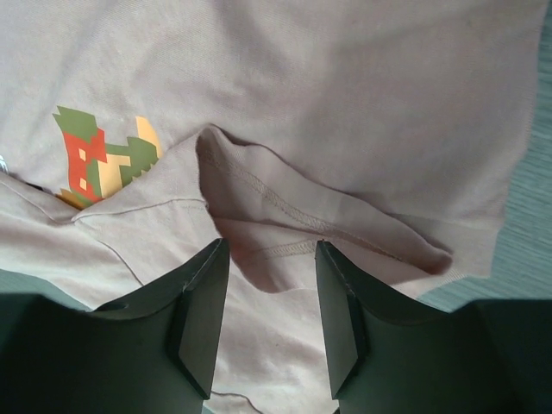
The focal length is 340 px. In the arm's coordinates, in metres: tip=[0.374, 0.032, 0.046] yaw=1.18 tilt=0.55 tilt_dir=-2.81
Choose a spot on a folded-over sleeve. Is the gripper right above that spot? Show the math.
Folded-over sleeve: at (293, 224)
Spot straight below the gripper: (288, 223)
Offset right in the image ≈ 0.002 m
Offset up in the image ≈ 0.000 m
Image right, in the arm's axes = (cos(yaw), sin(yaw)) = (cos(1.18), sin(1.18)) = (0.381, 0.925)
Image up, in the arm's axes = (-sin(yaw), cos(yaw)) = (-0.925, 0.381)
Move = offset right × image right + offset up × image up = 0.002 × (0.381, 0.925) + 0.000 × (-0.925, 0.381) = (0.001, 0.002) m
New position = tip + move = (0.374, 0.032) + (0.001, 0.002) = (0.375, 0.034) m
Distance to move = √(0.001² + 0.002²) = 0.002 m
Lined up (within 0.02 m)? 0.002 < 0.02, so yes
